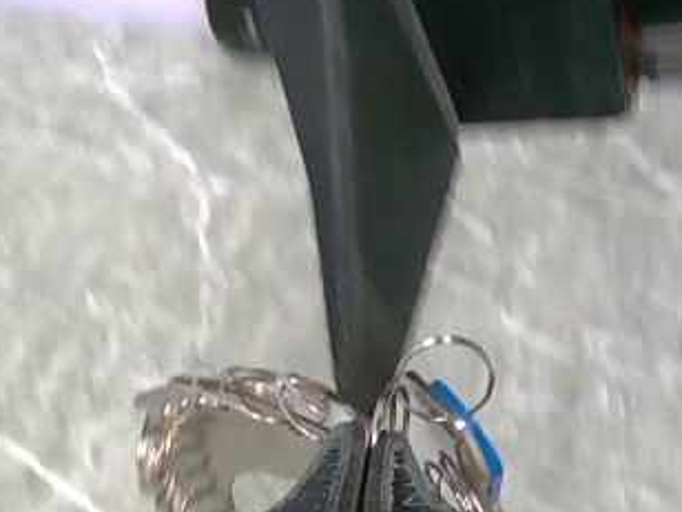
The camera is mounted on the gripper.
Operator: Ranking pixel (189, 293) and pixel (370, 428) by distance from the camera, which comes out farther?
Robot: pixel (189, 293)
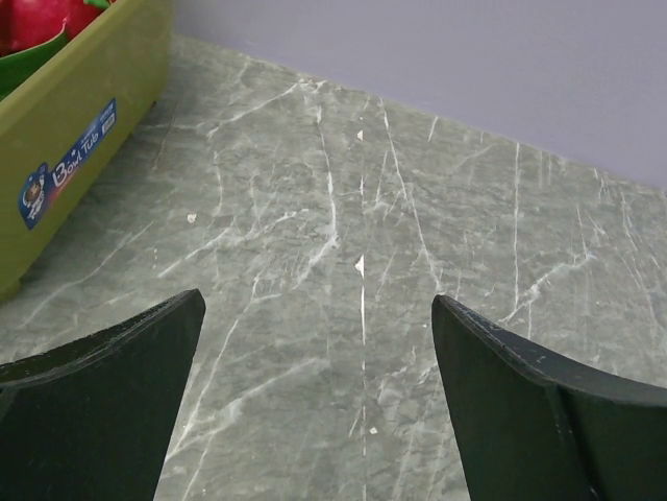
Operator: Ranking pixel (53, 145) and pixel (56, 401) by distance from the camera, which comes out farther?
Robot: pixel (53, 145)
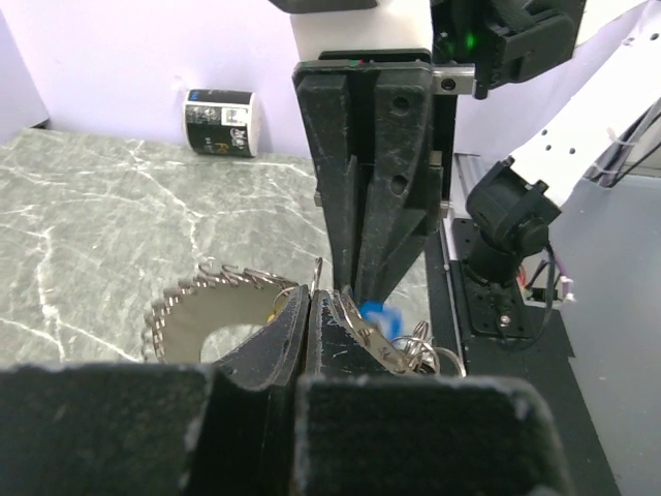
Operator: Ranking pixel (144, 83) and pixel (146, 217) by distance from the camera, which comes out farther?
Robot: pixel (144, 83)
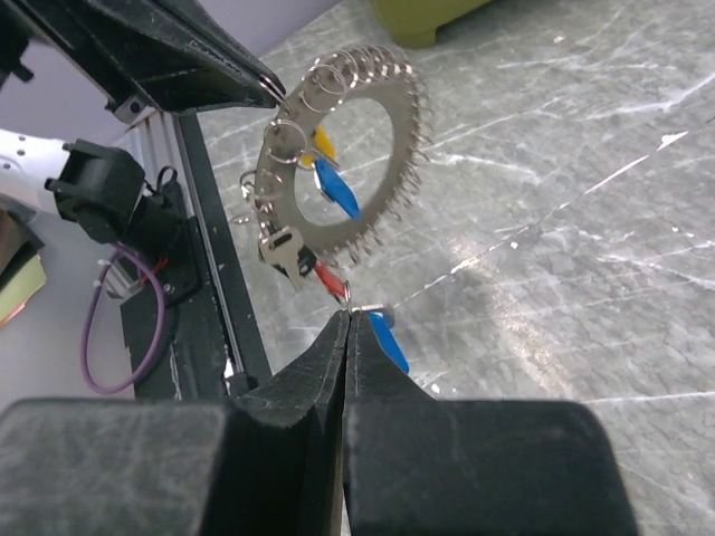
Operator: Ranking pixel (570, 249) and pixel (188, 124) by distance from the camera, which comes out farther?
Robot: pixel (188, 124)
